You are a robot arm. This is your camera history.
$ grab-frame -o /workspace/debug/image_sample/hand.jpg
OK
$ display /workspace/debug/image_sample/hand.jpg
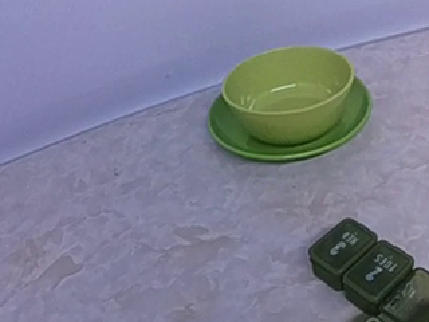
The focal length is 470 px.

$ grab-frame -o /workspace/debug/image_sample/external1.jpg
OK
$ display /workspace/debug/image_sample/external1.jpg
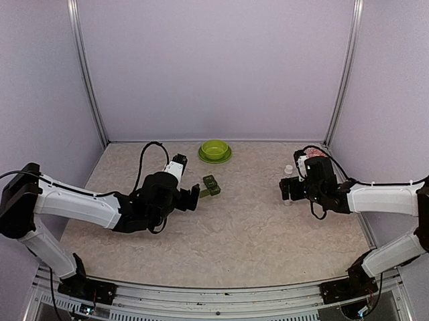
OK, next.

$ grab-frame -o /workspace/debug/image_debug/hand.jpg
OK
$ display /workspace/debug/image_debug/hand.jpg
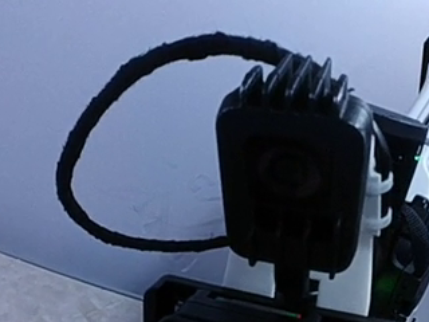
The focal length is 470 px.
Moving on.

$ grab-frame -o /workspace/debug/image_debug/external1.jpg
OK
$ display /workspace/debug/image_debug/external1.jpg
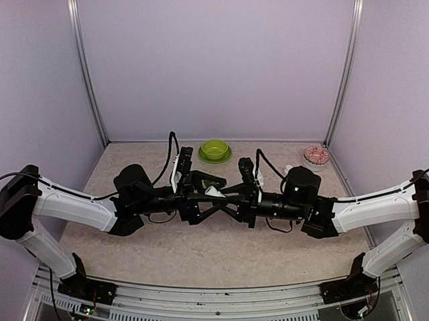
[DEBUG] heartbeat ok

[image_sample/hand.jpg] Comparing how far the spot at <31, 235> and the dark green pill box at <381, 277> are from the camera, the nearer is the dark green pill box at <381, 277>.
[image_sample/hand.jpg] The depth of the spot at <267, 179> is 385 mm.
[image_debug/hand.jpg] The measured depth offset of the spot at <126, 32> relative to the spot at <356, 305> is 523 mm.
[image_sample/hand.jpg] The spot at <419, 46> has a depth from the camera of 498 mm.
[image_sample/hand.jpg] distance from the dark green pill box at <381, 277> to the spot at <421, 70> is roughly 287 mm
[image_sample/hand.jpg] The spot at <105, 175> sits 447 mm from the camera.
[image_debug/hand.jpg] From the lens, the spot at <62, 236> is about 740 mm away.
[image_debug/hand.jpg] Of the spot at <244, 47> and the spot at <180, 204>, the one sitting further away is the spot at <180, 204>.
